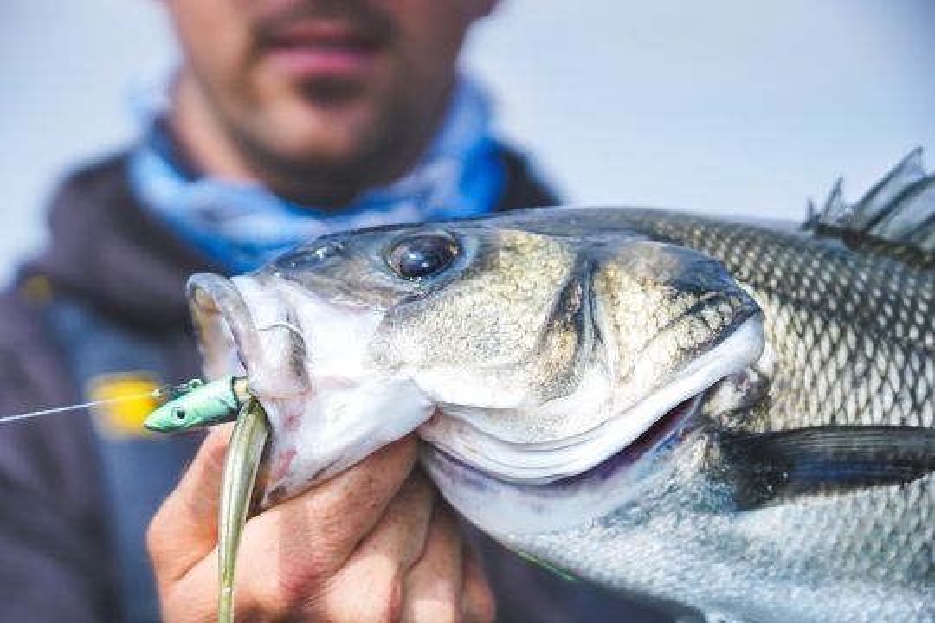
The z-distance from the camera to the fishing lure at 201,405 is four hundred thirty millimetres.
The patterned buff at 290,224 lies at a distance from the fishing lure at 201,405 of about three hundred ninety-eight millimetres.
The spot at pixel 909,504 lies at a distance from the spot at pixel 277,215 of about four hundred forty-five millimetres.
